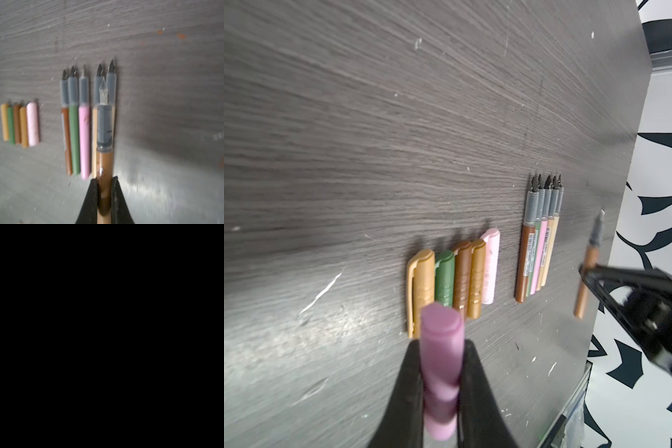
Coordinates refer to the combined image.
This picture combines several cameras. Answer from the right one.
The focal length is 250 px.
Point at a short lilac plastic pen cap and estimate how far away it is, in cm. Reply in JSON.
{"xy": [442, 329], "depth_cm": 6.8}
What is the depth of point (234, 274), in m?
0.093
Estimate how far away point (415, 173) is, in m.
0.144
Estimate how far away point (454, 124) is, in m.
0.158
